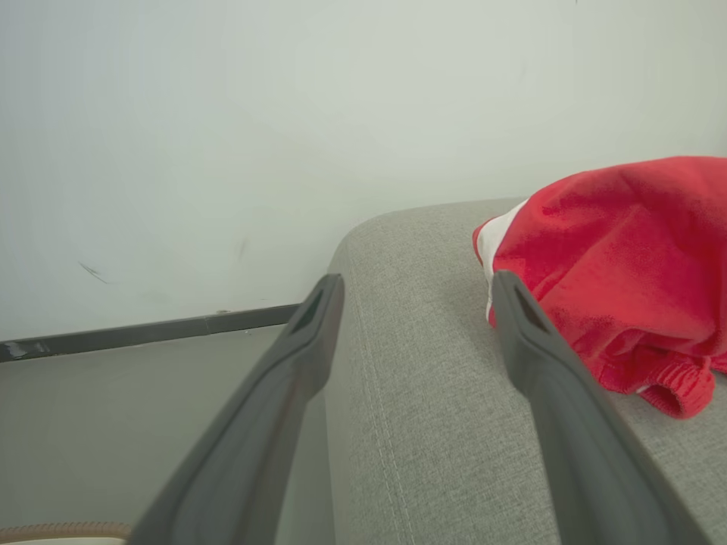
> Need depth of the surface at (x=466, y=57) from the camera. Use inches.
25.7
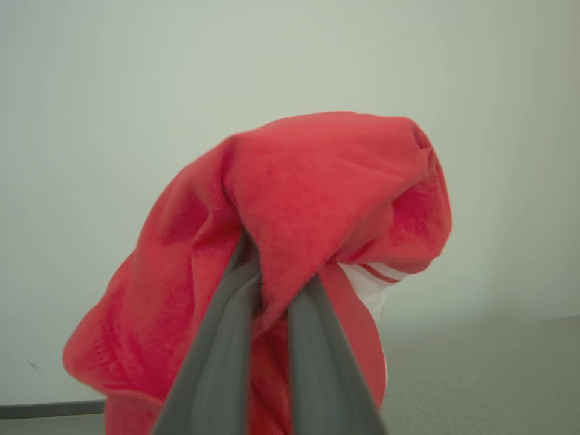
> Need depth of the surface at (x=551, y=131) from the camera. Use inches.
34.4
